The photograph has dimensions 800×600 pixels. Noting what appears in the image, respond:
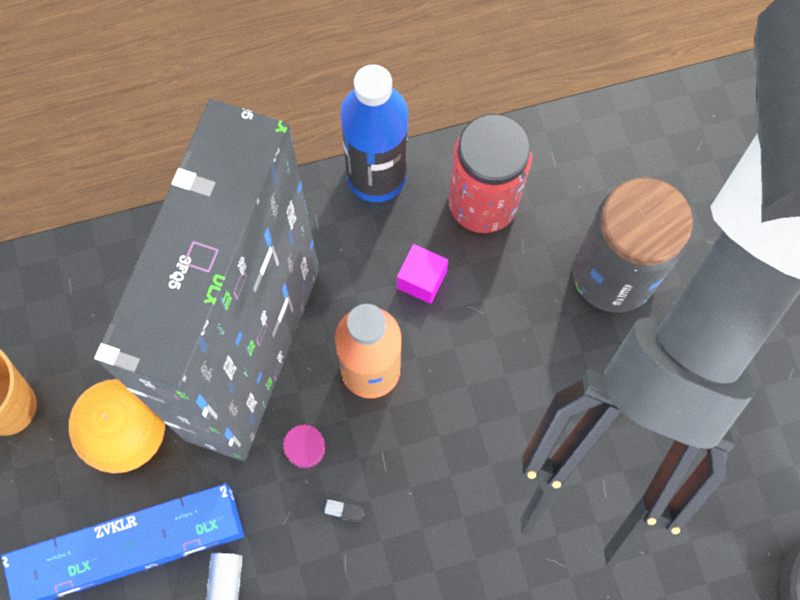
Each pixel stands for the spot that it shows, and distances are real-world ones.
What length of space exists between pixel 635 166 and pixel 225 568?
53.7cm

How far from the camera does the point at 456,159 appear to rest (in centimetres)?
93.3

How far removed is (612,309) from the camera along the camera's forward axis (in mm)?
992

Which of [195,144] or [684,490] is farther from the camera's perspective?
[195,144]

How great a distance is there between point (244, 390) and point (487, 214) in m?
0.278

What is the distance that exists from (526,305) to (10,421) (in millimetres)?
470

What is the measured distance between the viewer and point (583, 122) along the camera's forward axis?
1063 millimetres

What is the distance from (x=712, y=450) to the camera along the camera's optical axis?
1.876 ft

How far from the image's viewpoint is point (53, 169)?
1.766 metres

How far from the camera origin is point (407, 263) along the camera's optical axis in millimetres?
983

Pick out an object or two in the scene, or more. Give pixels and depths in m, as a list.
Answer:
- cap (304, 446): 0.950 m

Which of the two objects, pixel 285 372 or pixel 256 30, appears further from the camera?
pixel 256 30

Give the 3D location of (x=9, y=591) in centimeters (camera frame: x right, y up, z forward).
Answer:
(-32.4, -24.2, 89.4)

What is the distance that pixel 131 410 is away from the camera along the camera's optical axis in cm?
90.5

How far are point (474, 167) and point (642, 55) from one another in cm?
103.3

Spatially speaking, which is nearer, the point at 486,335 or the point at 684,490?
the point at 684,490

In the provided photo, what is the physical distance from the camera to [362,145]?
0.920 meters

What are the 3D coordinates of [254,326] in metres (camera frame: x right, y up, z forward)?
(-0.111, -0.020, 0.821)
